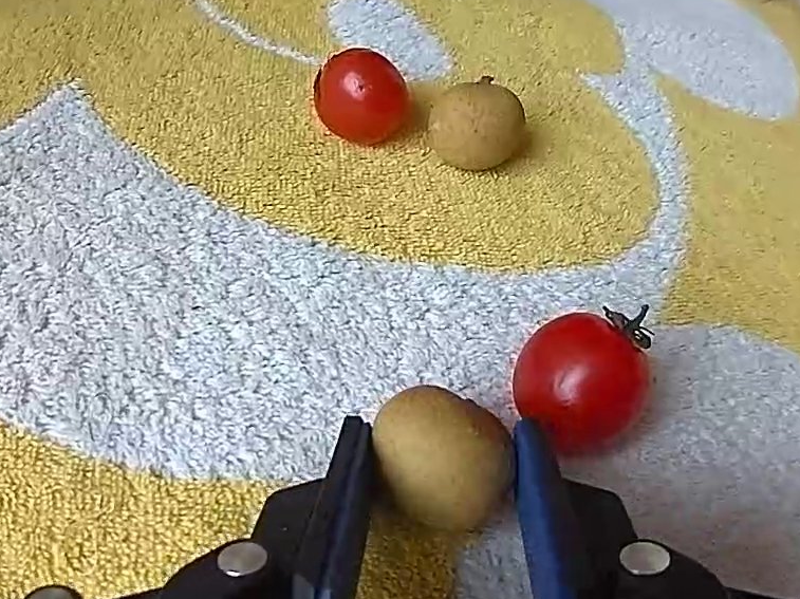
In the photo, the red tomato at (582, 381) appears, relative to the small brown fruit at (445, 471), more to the right.
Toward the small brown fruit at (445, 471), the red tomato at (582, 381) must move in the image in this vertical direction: down.
